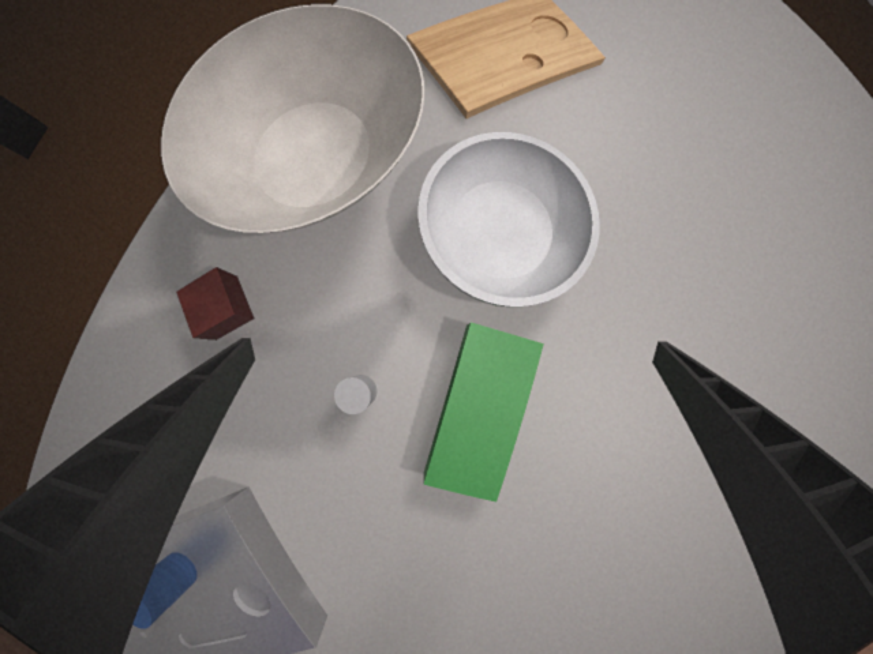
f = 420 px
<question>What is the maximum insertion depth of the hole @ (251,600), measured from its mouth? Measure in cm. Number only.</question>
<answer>0.6</answer>
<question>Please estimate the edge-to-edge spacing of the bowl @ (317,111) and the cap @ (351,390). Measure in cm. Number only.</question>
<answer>7.1</answer>
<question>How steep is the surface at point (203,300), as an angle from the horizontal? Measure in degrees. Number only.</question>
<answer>0</answer>
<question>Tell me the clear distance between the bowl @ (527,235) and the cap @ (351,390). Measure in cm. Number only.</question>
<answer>6.2</answer>
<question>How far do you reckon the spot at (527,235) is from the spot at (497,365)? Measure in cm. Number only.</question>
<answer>7.6</answer>
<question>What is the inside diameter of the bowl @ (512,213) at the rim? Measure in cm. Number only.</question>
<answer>8.4</answer>
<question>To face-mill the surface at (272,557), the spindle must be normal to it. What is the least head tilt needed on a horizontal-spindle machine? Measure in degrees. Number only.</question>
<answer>0</answer>
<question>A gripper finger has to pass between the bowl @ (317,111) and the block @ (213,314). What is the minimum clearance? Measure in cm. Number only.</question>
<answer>2.8</answer>
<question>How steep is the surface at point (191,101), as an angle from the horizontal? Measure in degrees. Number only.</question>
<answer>68</answer>
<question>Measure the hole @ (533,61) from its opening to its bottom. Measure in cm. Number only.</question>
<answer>0.5</answer>
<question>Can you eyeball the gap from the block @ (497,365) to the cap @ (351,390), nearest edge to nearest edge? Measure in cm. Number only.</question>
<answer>3.5</answer>
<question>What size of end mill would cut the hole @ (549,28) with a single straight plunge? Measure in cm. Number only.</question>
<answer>2.6</answer>
